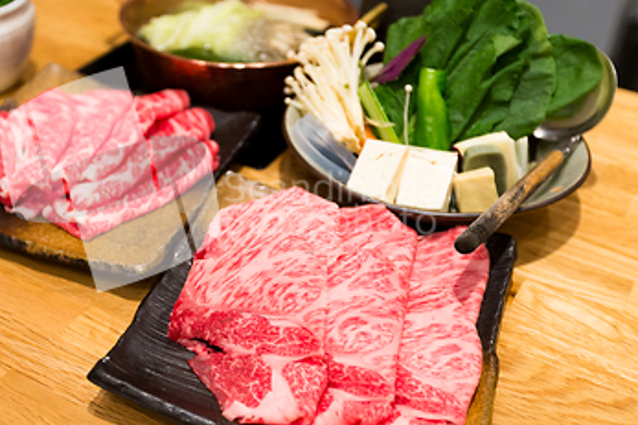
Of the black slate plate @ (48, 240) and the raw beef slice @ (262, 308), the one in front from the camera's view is the raw beef slice.
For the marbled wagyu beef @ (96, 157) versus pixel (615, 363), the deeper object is the marbled wagyu beef @ (96, 157).
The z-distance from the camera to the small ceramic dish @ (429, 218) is 609 millimetres.
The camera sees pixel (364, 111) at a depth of 705 millimetres.
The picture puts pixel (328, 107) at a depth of 688 millimetres.
